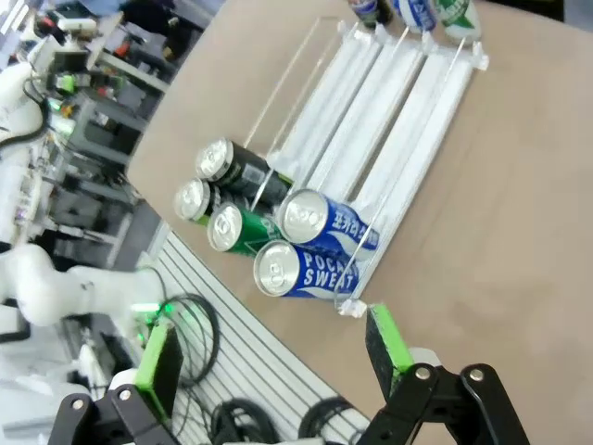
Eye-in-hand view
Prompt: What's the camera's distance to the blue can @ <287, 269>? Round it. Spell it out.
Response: thirty centimetres

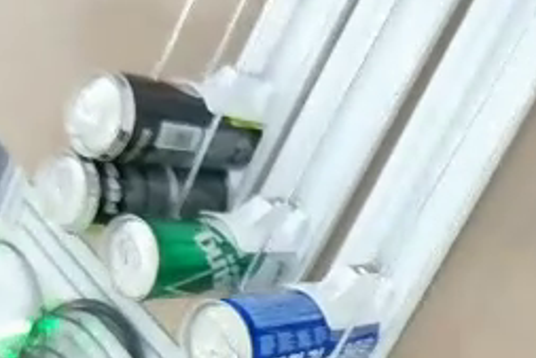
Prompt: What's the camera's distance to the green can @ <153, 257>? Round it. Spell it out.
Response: forty-three centimetres

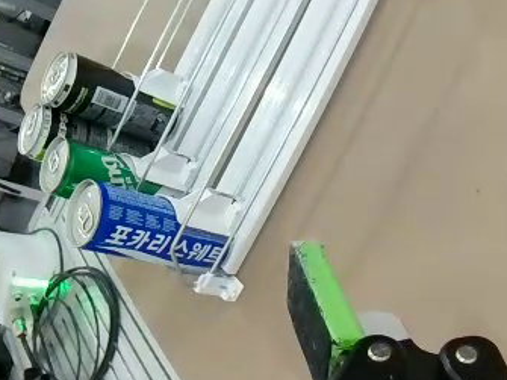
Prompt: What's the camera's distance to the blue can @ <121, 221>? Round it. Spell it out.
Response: thirty-nine centimetres

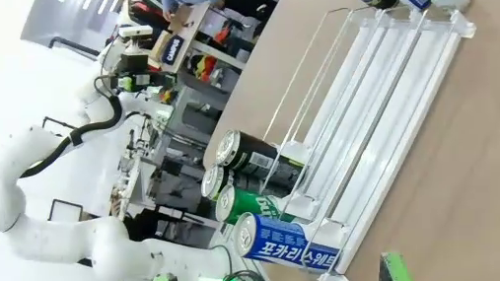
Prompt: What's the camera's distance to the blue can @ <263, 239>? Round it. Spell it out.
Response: thirty-eight centimetres

